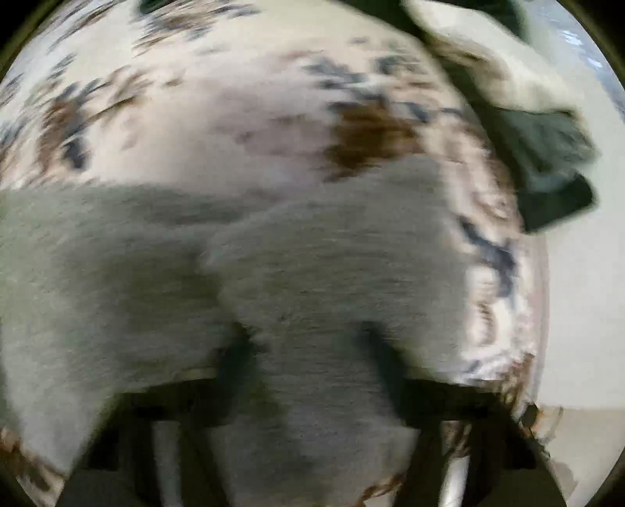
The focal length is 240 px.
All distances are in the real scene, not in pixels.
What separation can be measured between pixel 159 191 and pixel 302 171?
0.109 metres

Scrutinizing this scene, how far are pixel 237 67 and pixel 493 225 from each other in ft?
1.007

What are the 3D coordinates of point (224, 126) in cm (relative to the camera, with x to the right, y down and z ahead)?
(-6.9, -10.9, 15.9)

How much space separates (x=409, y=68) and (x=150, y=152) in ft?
1.037

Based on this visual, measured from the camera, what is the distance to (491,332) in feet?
0.612

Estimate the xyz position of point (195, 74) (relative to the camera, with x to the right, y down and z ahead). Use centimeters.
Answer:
(-11.1, -18.0, 15.4)

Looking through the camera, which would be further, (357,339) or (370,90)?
(370,90)

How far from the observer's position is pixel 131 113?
137 millimetres

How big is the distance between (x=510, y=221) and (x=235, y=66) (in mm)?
343

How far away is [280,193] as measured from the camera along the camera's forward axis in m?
0.166

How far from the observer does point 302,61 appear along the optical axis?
0.605 feet

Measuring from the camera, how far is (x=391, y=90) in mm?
208

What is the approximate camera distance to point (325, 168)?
177 mm

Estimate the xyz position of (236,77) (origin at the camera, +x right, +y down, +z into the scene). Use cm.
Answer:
(-6.9, -17.4, 16.5)

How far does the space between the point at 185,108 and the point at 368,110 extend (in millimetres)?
170

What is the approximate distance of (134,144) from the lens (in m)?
0.138

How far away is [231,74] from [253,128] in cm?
7.6

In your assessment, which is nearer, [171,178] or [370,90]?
[171,178]

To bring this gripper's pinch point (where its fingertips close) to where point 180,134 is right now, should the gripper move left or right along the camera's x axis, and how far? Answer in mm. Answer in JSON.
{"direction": "left", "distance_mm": 104}

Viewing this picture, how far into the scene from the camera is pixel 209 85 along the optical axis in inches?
6.21

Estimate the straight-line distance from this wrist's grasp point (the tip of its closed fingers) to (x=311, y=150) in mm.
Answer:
134

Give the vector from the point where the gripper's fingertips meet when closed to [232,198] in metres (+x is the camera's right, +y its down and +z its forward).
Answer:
(-0.056, -0.082, 0.028)

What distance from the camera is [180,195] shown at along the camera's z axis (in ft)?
0.482
